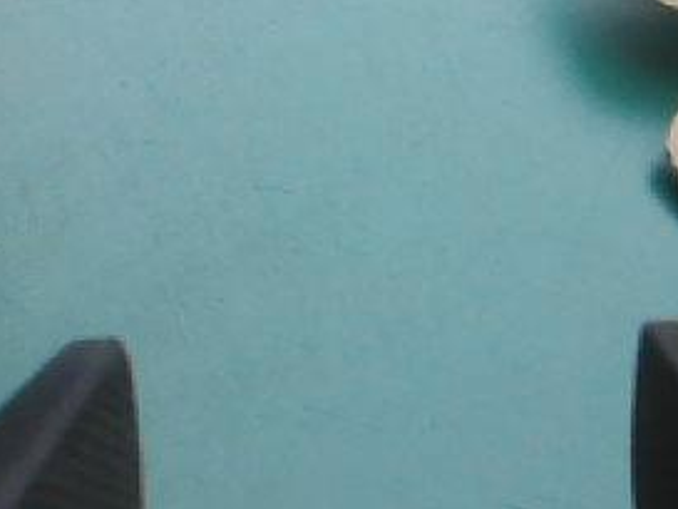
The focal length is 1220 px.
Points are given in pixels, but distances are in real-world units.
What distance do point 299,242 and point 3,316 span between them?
78mm

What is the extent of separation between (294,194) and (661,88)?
120 mm

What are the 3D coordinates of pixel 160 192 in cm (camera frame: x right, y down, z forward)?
(-4.9, -1.7, 34.1)

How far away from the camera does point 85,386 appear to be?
106 millimetres

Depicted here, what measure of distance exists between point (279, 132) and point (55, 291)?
79 mm

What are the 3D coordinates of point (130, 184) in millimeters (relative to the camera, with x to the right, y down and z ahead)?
(-58, -19, 342)

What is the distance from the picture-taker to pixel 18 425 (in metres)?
0.100

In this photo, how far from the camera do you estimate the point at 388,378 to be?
31.4 cm

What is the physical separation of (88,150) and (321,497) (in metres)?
0.120

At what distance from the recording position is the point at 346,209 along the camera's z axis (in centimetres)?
34.2

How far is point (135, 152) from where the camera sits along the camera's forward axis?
34.8 cm

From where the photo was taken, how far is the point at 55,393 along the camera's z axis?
106mm

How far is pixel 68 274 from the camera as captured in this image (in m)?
0.325

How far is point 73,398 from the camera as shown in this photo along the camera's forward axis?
10.4 centimetres

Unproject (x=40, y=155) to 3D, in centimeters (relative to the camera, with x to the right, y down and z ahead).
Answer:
(-8.3, -2.8, 34.5)

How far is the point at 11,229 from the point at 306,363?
0.287ft

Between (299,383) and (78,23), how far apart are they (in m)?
0.139

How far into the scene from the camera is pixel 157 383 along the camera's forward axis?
0.309 metres
